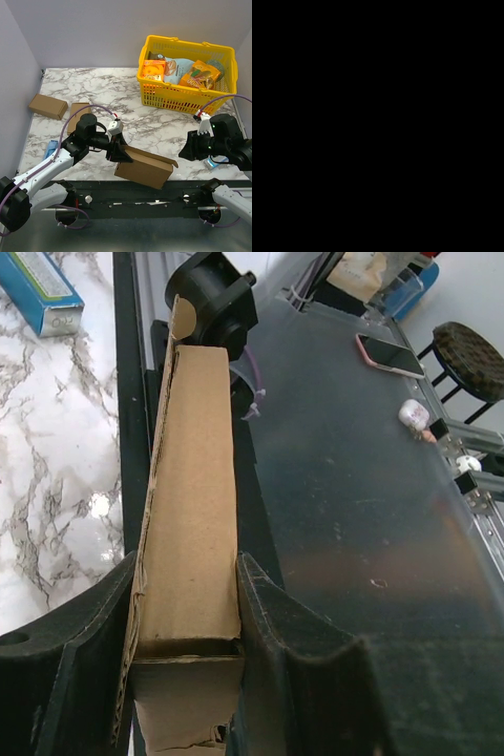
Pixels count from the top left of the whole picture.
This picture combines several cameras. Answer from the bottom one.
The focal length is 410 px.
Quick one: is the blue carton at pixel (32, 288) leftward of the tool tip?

yes

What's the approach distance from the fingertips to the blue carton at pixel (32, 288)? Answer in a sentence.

The forward offset of the blue carton at pixel (32, 288) from the gripper's fingertips along the gripper's axis is 0.37 meters.

